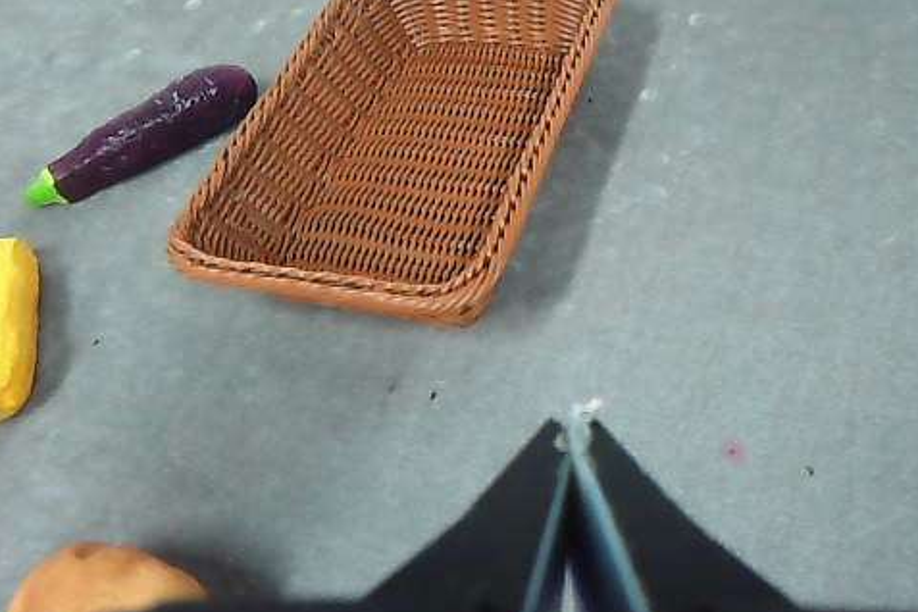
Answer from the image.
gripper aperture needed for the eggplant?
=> About 3.9 centimetres.
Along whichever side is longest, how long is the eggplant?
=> About 14.4 centimetres.
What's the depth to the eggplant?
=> About 58.1 centimetres.
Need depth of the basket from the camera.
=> About 57.3 centimetres.
